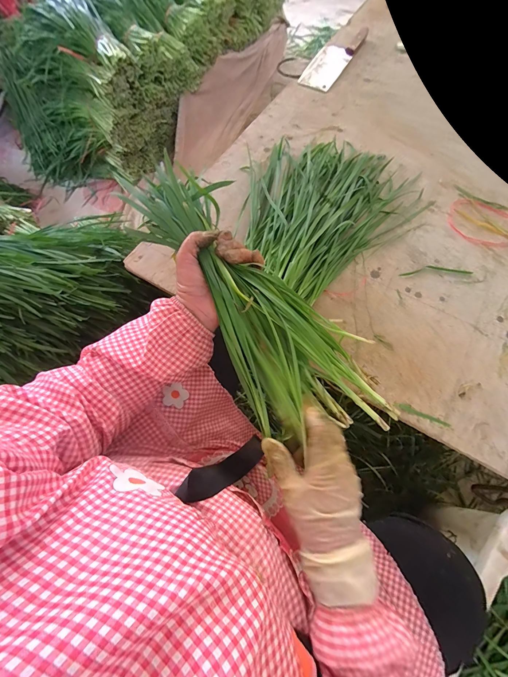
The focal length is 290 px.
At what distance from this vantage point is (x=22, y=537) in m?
0.16

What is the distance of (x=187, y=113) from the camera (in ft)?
3.63

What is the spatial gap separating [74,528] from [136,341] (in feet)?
0.59

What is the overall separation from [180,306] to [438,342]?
41.7 cm

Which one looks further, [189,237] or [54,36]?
[54,36]

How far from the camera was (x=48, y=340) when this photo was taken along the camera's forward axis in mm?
585

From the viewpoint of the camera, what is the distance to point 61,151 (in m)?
1.07

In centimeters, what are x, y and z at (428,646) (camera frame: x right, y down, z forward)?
(17.8, 31.3, 29.2)

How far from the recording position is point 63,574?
14.7cm

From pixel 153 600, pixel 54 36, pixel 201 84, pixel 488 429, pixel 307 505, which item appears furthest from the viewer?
pixel 201 84

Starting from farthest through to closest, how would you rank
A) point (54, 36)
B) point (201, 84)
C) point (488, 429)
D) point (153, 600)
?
point (201, 84) > point (54, 36) > point (488, 429) > point (153, 600)

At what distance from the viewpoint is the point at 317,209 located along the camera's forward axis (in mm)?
533

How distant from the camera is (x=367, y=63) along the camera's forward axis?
2.496ft

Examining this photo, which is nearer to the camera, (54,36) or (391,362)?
(391,362)

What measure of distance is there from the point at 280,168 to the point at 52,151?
39.48 inches

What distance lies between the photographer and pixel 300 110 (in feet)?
2.30

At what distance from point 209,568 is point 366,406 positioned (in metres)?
0.22

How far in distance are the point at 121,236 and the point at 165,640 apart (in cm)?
78.8

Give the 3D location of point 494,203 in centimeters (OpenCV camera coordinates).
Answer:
(48.6, -27.2, 57.8)

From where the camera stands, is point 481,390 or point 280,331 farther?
point 481,390

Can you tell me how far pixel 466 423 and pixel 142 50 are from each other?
1284 mm

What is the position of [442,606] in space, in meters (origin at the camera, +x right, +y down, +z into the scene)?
(0.201, 0.285, 0.305)

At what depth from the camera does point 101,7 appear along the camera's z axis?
0.88m
